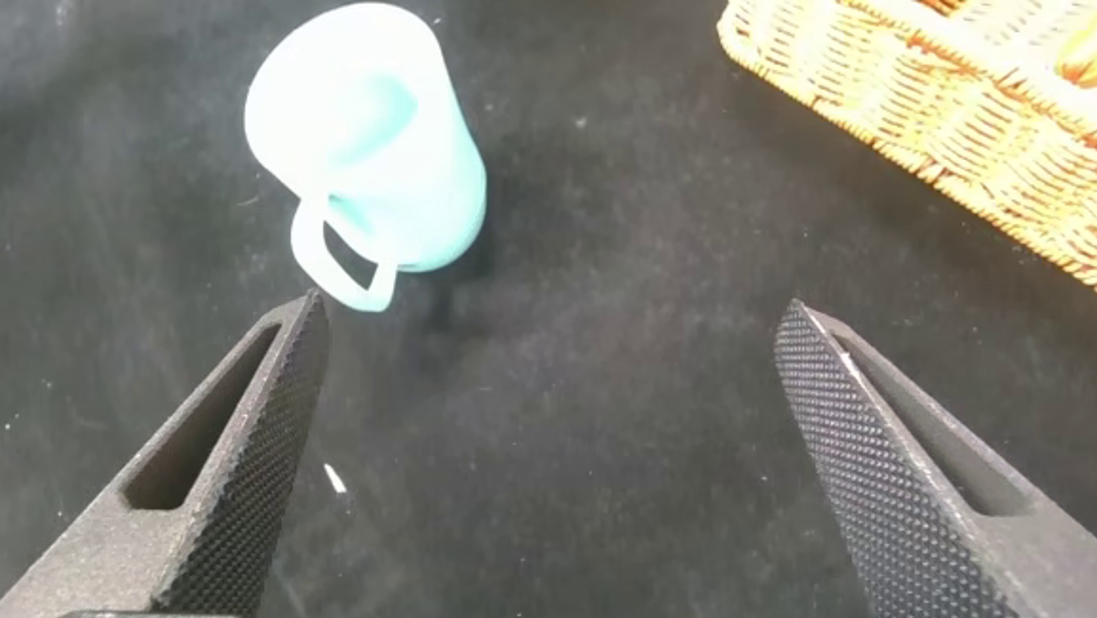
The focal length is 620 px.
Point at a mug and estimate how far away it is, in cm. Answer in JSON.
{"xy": [354, 126], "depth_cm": 25.1}
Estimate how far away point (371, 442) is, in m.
0.280
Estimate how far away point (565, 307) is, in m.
0.277
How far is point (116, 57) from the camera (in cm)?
40.6
